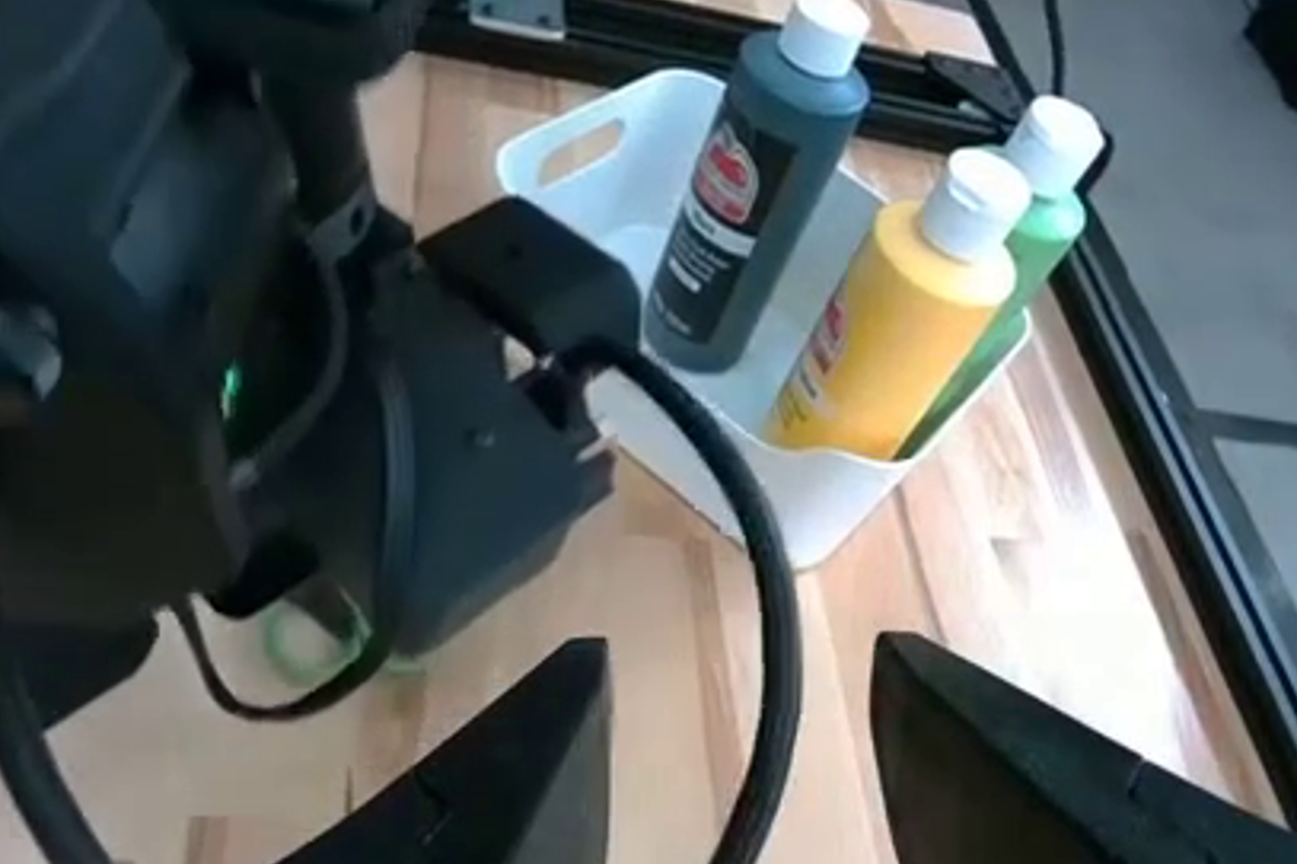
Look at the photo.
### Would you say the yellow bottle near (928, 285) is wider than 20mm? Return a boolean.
True

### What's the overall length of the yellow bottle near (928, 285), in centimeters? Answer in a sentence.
At its longest, the yellow bottle near (928, 285) measures roughly 10.4cm.

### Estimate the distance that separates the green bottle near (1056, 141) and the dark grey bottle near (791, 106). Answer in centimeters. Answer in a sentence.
Measured in 3D, the distance from the green bottle near (1056, 141) to the dark grey bottle near (791, 106) is 8.9cm.

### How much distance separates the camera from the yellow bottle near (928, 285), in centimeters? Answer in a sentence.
From the viewpoint of this photo, the yellow bottle near (928, 285) is 30.8cm away.

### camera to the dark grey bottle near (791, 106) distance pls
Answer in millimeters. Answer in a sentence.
Looking through the camera, the dark grey bottle near (791, 106) is about 358mm away.

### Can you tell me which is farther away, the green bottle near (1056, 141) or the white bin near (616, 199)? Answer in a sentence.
Between the white bin near (616, 199) and the green bottle near (1056, 141), the one that lies farther from the camera is the white bin.

